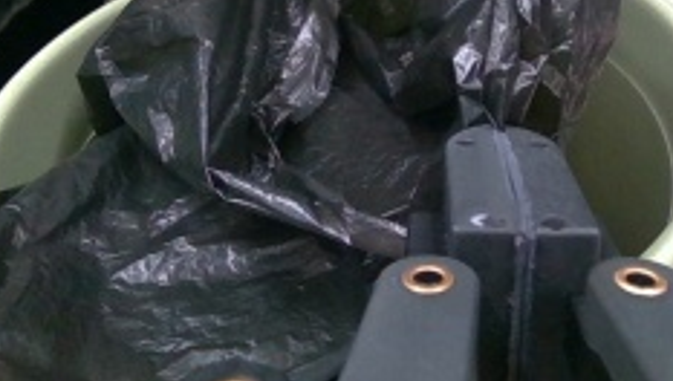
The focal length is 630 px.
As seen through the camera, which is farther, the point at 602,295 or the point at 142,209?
the point at 142,209

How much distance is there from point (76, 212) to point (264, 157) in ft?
0.150

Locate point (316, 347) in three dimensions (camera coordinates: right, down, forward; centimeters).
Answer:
(-0.3, 3.0, 12.8)

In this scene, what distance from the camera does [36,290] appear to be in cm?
13.6

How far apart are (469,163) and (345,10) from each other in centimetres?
8.9

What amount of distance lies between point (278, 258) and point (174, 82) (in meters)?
0.058

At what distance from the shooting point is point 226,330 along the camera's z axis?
0.134 meters

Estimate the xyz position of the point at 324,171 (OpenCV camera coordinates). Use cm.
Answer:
(-0.2, -0.5, 16.5)

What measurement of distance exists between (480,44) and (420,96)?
2.4cm

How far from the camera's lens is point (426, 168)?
155 millimetres

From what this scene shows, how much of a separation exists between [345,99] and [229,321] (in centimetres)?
6.6

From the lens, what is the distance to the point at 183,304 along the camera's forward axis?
0.458 feet

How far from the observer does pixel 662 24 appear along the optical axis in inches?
7.36

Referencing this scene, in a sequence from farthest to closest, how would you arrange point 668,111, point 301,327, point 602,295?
point 668,111
point 301,327
point 602,295

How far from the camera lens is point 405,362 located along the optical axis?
2.42 inches

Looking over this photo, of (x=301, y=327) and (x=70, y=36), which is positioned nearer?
(x=301, y=327)

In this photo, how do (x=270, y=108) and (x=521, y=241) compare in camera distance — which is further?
(x=270, y=108)

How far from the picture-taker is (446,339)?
2.52 inches

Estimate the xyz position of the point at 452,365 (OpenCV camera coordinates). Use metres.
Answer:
(0.011, 0.017, 0.061)

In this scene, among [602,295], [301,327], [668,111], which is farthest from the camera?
[668,111]

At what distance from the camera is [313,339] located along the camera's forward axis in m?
0.130

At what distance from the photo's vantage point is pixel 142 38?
0.179m

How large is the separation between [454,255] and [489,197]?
1.1 cm
